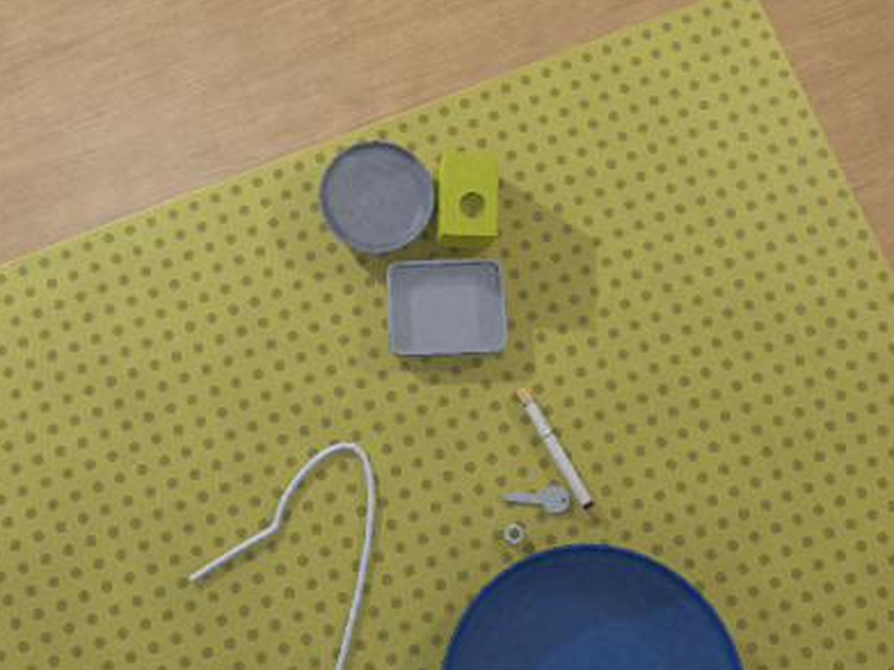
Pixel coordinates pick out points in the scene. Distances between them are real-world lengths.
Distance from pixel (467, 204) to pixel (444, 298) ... 79 millimetres
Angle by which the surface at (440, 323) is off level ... 0 degrees
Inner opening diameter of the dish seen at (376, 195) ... 88 millimetres
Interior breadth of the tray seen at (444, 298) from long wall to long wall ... 68 millimetres
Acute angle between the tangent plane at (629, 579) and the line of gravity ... 66 degrees
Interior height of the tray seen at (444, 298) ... 12 millimetres
